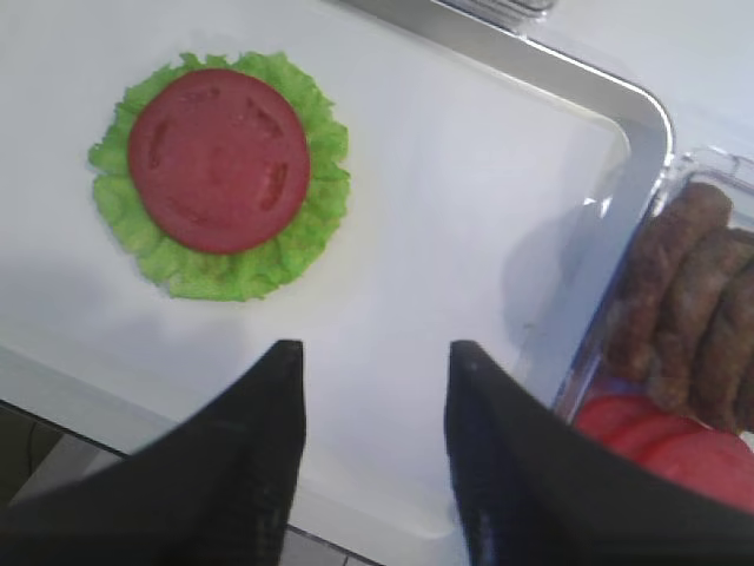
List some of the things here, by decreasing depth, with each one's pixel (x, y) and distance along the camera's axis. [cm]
1. white tray: [487, 164]; 29.5 cm
2. green lettuce leaf: [184, 272]; 27.1 cm
3. red tomato slice: [219, 159]; 26.3 cm
4. red tomato slice: [628, 441]; 25.9 cm
5. red tomato slice: [604, 415]; 25.9 cm
6. clear plastic container: [587, 377]; 25.4 cm
7. brown sausage patty: [655, 255]; 22.3 cm

